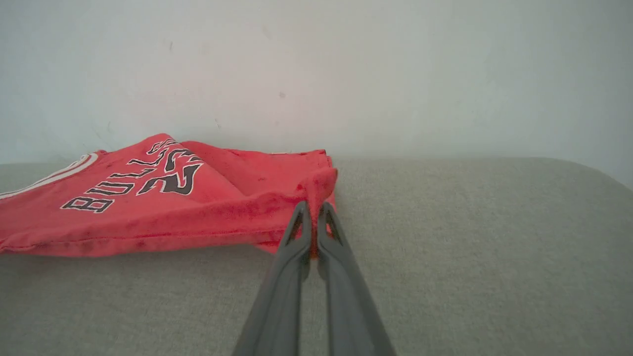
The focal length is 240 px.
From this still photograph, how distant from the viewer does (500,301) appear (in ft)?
0.55

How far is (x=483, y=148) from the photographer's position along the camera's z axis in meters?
0.39

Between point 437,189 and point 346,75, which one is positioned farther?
point 346,75

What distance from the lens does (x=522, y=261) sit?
0.19 metres

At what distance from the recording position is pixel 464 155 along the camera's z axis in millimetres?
407

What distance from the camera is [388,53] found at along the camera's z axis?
0.32 m

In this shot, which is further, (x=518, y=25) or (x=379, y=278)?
(x=518, y=25)

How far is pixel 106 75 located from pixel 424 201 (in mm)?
514

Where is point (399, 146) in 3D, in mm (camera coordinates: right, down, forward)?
(144, -51, 412)

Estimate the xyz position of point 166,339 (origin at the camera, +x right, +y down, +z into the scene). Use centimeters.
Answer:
(-9.9, 10.9, 15.8)

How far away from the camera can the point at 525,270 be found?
18.6cm

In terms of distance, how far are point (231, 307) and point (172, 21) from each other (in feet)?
1.19

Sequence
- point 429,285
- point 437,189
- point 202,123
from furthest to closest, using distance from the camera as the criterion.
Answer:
point 202,123 > point 437,189 > point 429,285

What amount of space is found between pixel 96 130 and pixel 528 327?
689 mm

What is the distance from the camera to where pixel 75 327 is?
16.6 cm

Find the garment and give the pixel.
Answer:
(148, 202)

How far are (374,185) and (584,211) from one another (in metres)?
0.21

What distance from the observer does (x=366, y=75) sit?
1.112 feet
